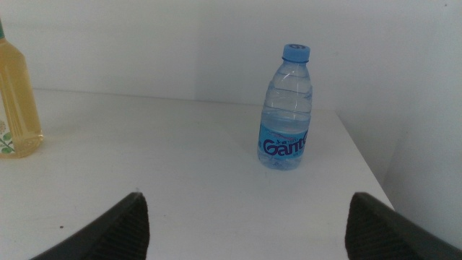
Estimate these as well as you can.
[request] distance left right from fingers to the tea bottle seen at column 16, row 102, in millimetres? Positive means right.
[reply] -266
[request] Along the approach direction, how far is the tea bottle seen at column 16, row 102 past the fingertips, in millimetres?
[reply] 278
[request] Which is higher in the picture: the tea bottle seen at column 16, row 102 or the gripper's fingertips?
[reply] the tea bottle seen at column 16, row 102
